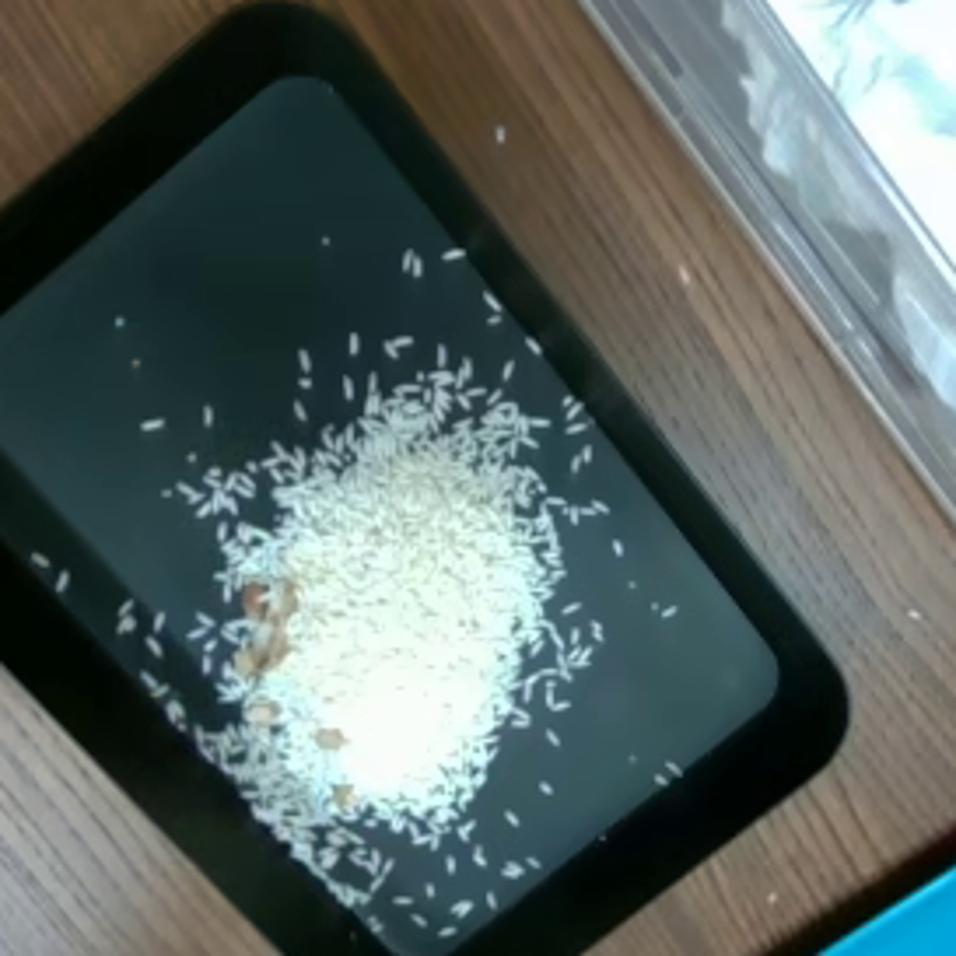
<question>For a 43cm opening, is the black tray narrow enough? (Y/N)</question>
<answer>Y</answer>
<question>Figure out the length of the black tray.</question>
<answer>Approximately 29.6cm</answer>
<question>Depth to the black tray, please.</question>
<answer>Approximately 34.4cm</answer>
